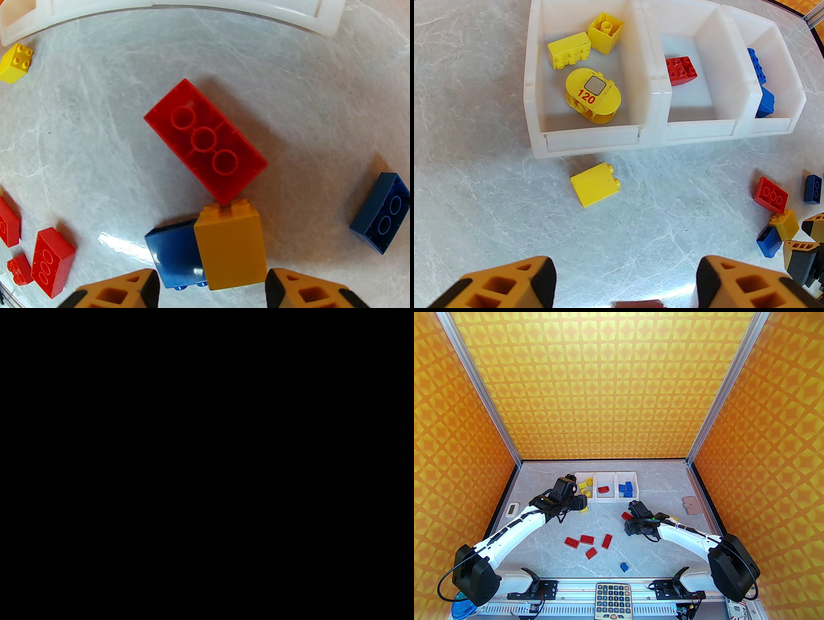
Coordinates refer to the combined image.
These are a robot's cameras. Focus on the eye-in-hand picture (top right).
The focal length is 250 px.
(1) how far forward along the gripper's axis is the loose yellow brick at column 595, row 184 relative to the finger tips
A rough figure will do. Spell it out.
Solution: Thirteen centimetres.
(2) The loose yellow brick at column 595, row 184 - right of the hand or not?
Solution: No.
